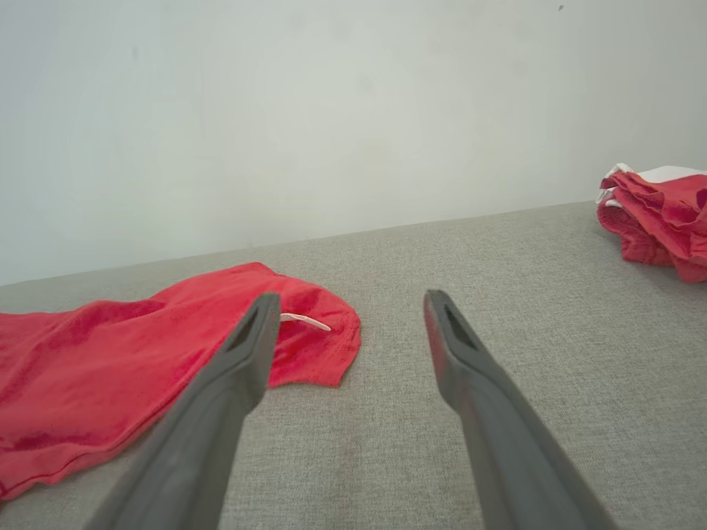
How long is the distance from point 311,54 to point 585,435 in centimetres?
54.1

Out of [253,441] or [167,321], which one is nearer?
[253,441]

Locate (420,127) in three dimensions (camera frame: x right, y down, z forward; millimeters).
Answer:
(99, -204, 550)

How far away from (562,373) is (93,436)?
10.49 inches

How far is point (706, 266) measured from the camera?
221 mm

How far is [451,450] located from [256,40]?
55.7 centimetres

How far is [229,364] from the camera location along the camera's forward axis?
80mm

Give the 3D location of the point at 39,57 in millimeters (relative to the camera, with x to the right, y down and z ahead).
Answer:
(-457, -302, 540)

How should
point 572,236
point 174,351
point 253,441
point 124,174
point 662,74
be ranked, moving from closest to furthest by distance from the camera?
point 253,441, point 174,351, point 572,236, point 662,74, point 124,174

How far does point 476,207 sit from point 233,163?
0.40 meters

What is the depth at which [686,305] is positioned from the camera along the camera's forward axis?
0.755ft

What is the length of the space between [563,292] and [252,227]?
50.8 centimetres

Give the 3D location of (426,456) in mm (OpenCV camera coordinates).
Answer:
(36, 94, 170)

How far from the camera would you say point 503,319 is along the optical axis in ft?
0.80

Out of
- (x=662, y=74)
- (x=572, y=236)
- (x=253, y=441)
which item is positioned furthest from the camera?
(x=662, y=74)

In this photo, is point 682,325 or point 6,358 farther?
point 6,358

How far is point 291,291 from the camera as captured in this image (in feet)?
0.84

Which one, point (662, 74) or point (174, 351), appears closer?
point (174, 351)

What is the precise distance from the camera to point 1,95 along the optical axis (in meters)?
0.57

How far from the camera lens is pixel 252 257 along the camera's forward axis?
0.42 m

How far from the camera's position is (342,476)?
169 mm

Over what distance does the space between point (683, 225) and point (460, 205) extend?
0.37 metres

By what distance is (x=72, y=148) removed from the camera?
596mm
